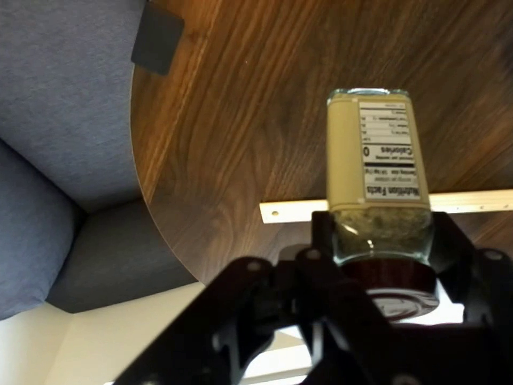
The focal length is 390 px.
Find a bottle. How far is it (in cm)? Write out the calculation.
Pixel: (378, 197)
Opposite edges: (329, 209), (428, 197)
Size in the image = √((428 − 329)² + (209 − 197)²) = 100 px
Physical size ≈ 4.0 cm
Distance = focal length × physical size / size in the image = 390 × 4.0 / 100 = 15.6 cm
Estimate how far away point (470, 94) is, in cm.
32.3
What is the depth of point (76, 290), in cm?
132.9
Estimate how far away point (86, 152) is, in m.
1.139
